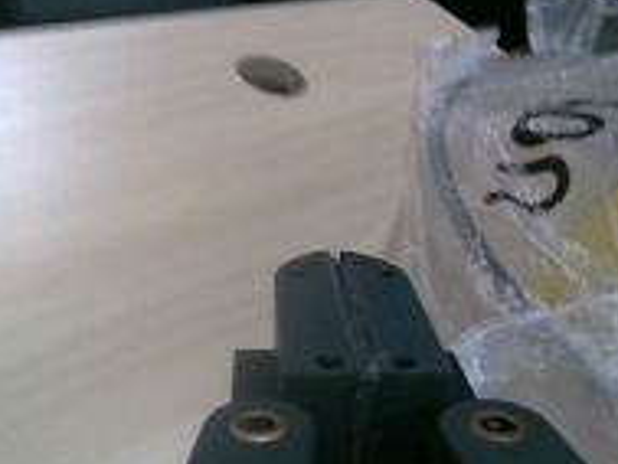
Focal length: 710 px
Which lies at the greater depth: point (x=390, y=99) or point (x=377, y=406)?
Between point (x=390, y=99) and point (x=377, y=406), the greater distance from the camera belongs to point (x=390, y=99).
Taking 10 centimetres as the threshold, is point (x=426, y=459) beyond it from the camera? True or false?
false
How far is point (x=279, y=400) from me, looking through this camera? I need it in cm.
Point (x=279, y=400) is at a depth of 8.2 centimetres.
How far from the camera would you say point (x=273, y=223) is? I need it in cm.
The camera sees point (x=273, y=223) at a depth of 37.6 centimetres.
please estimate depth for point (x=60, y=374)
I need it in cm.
From the look of it, point (x=60, y=374) is 27.0 centimetres from the camera.
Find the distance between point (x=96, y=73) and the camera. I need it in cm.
From the lens, point (x=96, y=73) is about 42.9 centimetres away.
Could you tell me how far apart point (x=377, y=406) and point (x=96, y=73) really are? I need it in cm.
As the crow flies, point (x=377, y=406) to point (x=96, y=73) is 39.2 centimetres.
